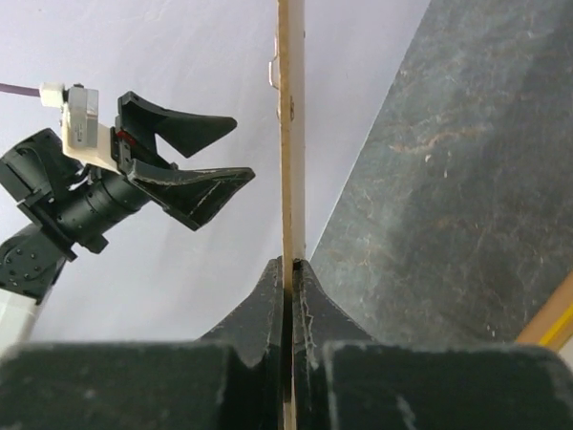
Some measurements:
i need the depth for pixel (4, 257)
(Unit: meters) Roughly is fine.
approx. 0.42 m

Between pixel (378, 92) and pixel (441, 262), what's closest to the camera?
pixel (441, 262)

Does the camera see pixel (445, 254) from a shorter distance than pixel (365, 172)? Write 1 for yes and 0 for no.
1

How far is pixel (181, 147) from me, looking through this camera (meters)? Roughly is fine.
approx. 0.49 m

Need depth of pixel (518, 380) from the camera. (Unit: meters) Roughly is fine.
approx. 0.03 m

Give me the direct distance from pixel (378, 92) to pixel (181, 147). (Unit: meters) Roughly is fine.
approx. 0.39 m

